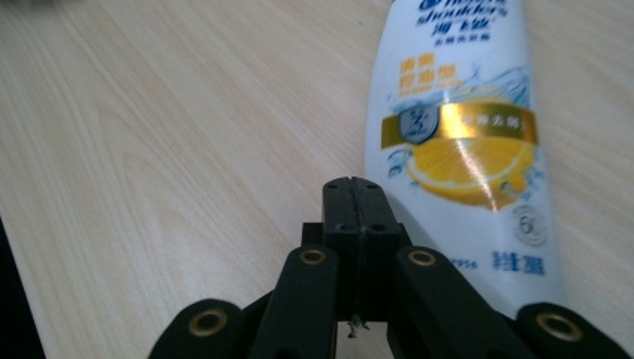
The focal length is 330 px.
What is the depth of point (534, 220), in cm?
9.8
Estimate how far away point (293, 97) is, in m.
0.166
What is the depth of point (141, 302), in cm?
13.6
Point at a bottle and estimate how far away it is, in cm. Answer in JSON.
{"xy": [456, 166], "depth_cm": 10.2}
